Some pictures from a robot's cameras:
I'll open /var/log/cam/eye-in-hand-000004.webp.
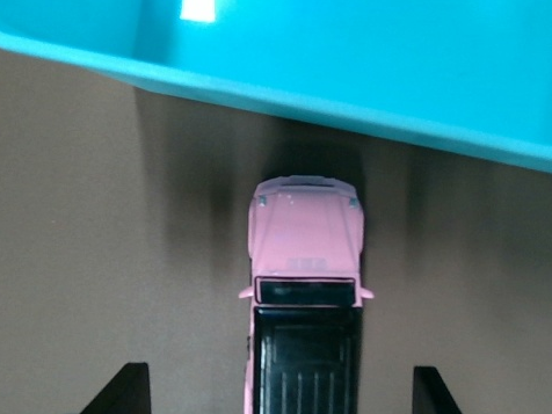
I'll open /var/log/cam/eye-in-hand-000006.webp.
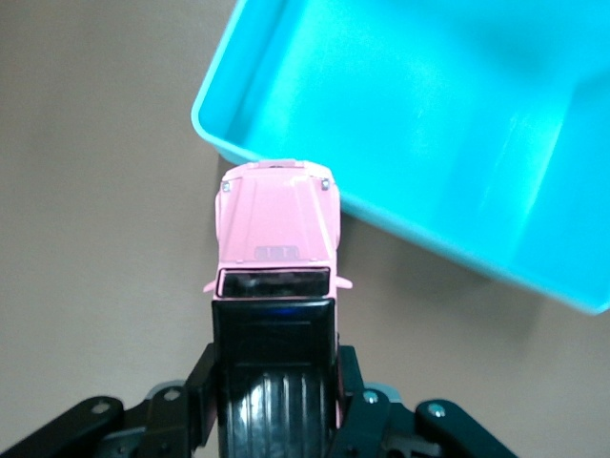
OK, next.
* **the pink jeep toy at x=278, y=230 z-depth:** 14.9 centimeters
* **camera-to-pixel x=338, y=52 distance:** 32.1 centimeters
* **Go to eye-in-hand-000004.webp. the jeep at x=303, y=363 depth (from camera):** 17.4 centimeters
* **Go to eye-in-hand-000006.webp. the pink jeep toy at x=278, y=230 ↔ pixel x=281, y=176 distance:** 2.4 centimeters
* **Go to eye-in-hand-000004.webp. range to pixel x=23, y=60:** 21.0 centimeters
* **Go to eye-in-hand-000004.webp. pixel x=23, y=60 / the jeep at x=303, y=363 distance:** 18.0 centimeters
